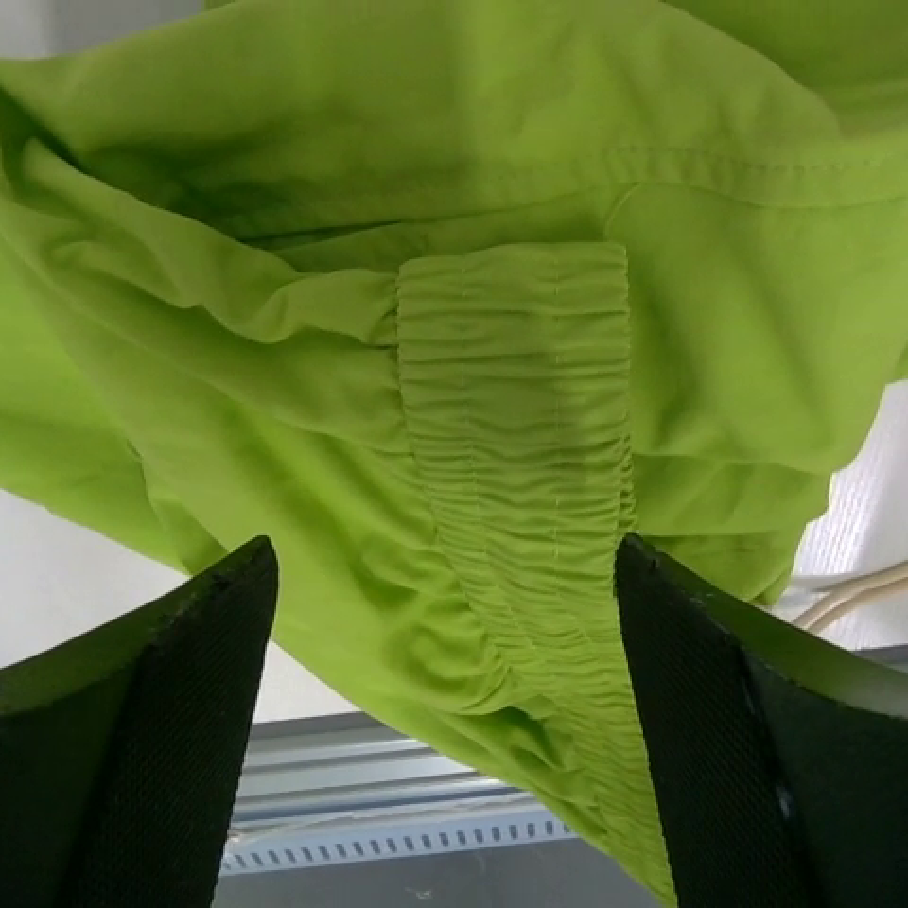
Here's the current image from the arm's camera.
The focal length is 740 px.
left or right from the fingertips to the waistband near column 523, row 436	Right.
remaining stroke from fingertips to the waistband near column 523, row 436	2.6cm.
